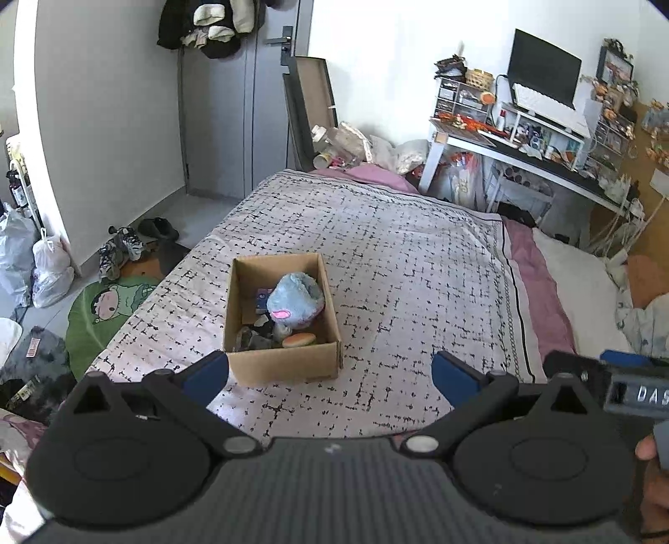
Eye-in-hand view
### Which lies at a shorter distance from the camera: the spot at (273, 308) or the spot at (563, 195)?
the spot at (273, 308)

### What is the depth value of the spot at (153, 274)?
1.20 m

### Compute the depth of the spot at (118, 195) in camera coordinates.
1.25 m

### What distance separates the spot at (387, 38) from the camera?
1.02 m

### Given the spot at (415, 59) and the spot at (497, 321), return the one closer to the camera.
the spot at (497, 321)

